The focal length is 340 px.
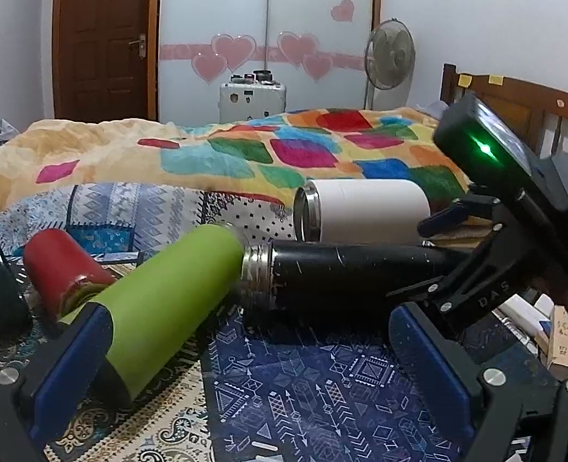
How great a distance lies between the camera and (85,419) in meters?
0.157

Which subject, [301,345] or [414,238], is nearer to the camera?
[301,345]

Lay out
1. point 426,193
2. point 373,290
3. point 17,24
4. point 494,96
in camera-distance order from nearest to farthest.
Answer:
point 373,290 → point 426,193 → point 494,96 → point 17,24

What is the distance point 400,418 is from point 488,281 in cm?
10.1

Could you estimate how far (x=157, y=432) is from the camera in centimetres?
16.2

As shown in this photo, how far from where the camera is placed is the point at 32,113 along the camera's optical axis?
1.893m

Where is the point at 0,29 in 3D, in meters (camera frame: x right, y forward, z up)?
(-1.708, 1.191, 1.215)

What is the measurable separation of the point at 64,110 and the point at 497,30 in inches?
118.47

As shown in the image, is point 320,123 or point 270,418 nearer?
point 270,418

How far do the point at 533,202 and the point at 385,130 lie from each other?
0.979m

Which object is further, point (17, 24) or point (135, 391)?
point (17, 24)

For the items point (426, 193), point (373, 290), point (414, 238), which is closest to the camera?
point (373, 290)

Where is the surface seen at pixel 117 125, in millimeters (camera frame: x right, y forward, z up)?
(-484, 855, 306)

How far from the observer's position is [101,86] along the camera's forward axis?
2191 millimetres

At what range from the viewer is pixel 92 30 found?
1.948m

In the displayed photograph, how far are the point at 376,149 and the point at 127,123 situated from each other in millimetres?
744

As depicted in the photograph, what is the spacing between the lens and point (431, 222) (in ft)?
0.921

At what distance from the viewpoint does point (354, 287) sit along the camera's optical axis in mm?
236

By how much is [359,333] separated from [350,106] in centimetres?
225.6

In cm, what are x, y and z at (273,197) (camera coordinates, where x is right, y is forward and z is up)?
(-1.9, 60.8, 6.1)

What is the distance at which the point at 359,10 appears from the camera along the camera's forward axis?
1938mm

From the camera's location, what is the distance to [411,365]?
93 millimetres

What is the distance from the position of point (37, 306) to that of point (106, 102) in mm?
2594
